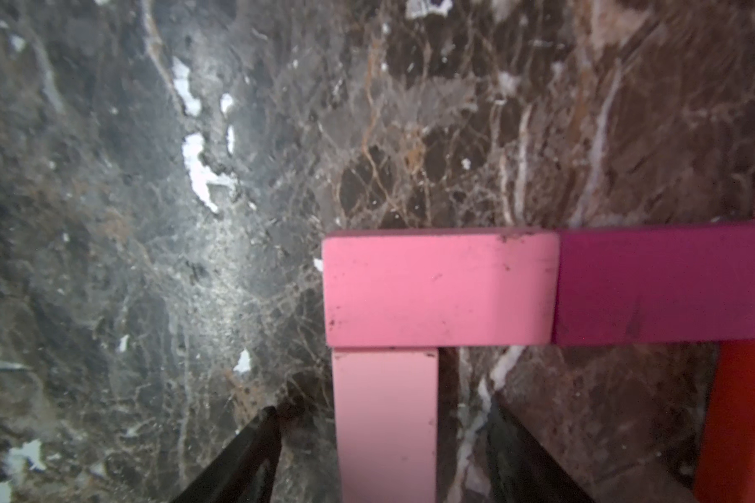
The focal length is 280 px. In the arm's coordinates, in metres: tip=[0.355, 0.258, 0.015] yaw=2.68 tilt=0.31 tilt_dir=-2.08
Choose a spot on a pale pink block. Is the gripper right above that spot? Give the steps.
Pale pink block: pixel (387, 439)
Where the gripper would land: (382, 419)
Offset right in the image ≈ 0.001 m
Offset up in the image ≈ 0.004 m
Image right, in the arm's axes = (cos(yaw), sin(yaw)) = (cos(2.68), sin(2.68)) = (-0.895, 0.445)
Image up, in the arm's axes = (-sin(yaw), cos(yaw)) = (-0.445, -0.895)
Move = offset right · image right + offset up · image up = 0.001 · (-0.895, 0.445) + 0.004 · (-0.445, -0.895) = (-0.003, -0.003) m
Goal = tip + move = (0.355, 0.258) + (-0.003, -0.003) = (0.352, 0.255) m
Distance to move = √((-0.003)² + (-0.003)²) = 0.004 m
Lined up (within 0.02 m)? 0.004 < 0.02, so yes
